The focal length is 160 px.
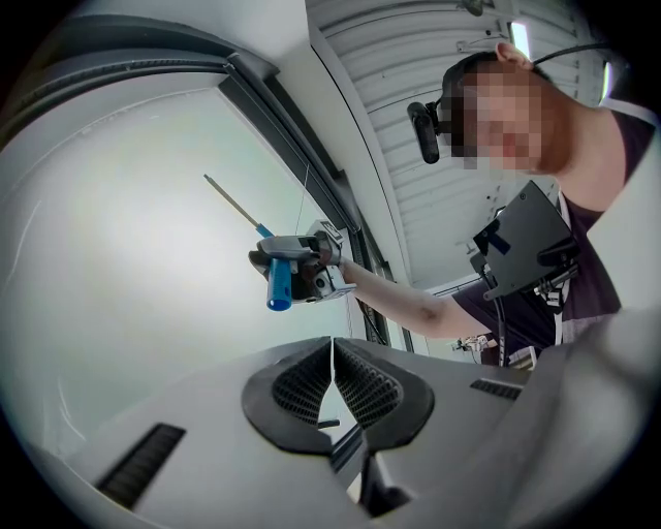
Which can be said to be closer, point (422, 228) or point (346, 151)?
point (346, 151)

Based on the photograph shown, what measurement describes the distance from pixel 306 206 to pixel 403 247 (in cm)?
211.3

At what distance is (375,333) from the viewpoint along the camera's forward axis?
501mm

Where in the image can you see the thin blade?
[231,203]

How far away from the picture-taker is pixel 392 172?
1.47 m

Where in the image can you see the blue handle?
(279, 284)

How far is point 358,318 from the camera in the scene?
54.0 cm

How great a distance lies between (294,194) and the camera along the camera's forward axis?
511 mm

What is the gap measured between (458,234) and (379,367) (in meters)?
3.22

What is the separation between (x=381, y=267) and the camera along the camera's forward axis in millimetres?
2363

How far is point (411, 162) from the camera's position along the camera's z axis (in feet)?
4.51

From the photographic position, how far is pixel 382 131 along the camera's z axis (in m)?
1.13

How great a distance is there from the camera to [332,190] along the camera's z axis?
0.57 meters

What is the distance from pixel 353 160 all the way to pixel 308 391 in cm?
144.4

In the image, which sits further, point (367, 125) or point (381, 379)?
point (367, 125)

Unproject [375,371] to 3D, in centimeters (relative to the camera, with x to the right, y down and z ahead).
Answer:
(2.2, 5.3, 6.5)

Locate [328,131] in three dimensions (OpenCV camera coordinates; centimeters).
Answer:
(-0.8, -97.2, 96.2)

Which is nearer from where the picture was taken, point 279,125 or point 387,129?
point 279,125

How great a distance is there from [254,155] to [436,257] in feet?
11.27
